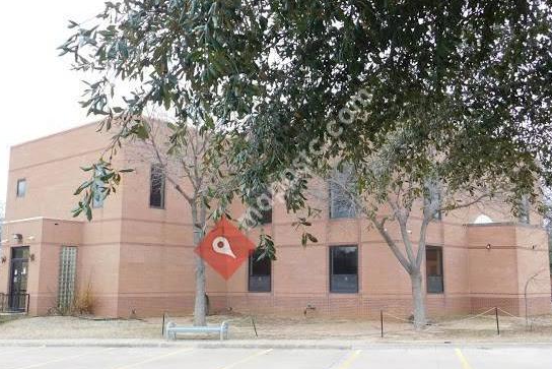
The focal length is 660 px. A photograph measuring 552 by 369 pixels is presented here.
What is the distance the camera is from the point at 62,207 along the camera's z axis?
105 ft

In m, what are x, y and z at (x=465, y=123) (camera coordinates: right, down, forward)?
(2.32, -0.75, 8.03)

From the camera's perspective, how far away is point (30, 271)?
2917 cm

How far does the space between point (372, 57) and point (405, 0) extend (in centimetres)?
64

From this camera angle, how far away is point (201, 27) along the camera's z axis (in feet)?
14.5

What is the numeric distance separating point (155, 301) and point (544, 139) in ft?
79.4

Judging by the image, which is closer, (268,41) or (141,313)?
(268,41)

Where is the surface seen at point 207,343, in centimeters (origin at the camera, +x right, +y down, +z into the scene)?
(-225, 520, 2161)

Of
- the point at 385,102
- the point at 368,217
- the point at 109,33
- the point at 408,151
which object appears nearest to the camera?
the point at 109,33

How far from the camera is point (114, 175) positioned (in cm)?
482

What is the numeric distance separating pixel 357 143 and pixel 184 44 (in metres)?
2.85

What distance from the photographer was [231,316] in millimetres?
31015

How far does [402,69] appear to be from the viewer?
6.59m

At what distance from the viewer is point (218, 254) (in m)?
32.5

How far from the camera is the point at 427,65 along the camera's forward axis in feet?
21.4

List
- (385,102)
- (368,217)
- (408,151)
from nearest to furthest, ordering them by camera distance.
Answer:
(385,102) → (408,151) → (368,217)

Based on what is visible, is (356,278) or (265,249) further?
(356,278)

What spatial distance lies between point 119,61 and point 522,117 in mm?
5136

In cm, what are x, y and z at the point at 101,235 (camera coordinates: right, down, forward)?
(-785, 229, 2980)

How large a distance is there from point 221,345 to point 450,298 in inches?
513

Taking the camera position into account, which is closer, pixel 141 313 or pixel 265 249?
pixel 265 249

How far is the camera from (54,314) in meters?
28.6

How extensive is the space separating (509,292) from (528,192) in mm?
22702
